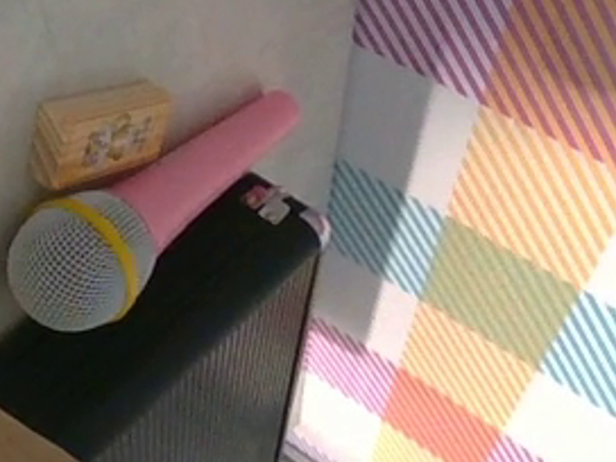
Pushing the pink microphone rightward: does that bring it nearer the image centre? yes
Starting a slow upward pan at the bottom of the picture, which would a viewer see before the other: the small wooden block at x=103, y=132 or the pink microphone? the pink microphone
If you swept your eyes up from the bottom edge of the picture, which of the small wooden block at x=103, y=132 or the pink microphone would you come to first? the pink microphone
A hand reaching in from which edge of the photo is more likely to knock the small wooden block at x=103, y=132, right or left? left
